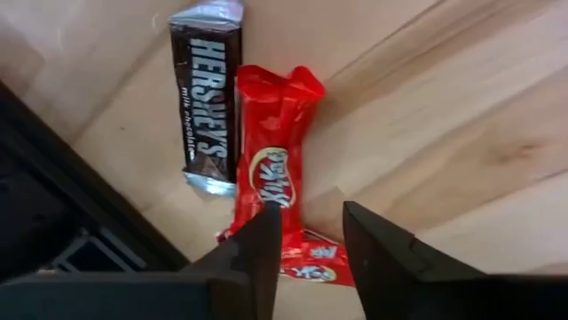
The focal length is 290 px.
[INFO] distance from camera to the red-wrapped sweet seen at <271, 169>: 4.7 inches
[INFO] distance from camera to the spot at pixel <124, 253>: 6.5 inches
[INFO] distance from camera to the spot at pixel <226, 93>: 4.6 inches
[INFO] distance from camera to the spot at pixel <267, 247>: 2.9 inches
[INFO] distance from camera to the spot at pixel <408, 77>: 4.2 inches
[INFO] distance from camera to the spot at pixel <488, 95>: 4.1 inches
